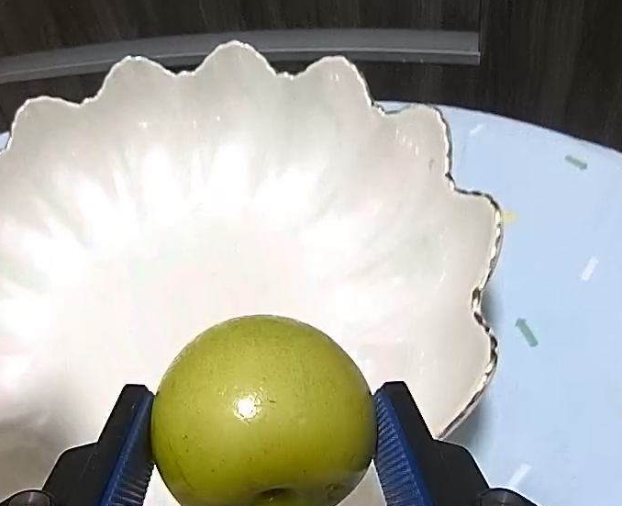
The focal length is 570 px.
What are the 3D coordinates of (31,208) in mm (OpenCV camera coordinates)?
(-158, -25, 294)

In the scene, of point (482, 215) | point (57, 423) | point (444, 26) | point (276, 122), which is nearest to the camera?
point (482, 215)

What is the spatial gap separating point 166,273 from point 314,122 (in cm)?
11.2

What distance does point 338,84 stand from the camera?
281mm

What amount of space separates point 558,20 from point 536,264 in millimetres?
330

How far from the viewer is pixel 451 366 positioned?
0.190m

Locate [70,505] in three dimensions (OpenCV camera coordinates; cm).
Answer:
(-3.5, 3.7, 7.2)

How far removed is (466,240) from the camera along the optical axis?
0.712 feet

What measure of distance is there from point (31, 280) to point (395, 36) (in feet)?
1.330

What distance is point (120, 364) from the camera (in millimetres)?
259

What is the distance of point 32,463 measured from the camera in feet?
0.722

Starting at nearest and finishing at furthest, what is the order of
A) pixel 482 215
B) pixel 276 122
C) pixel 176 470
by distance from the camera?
pixel 176 470 < pixel 482 215 < pixel 276 122

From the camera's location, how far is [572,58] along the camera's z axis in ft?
1.661

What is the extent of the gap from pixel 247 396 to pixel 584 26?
1.730ft

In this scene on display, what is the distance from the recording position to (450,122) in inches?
13.67

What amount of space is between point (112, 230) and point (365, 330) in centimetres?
15.6

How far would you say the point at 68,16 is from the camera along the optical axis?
1.772ft

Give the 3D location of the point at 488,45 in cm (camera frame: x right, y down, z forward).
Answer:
(17.7, -20.2, 51.3)

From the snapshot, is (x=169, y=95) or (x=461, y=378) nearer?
(x=461, y=378)

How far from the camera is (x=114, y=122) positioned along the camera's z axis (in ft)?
1.011

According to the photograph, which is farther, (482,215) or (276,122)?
(276,122)

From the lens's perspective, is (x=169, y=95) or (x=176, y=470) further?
(x=169, y=95)

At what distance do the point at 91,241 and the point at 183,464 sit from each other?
0.762 ft
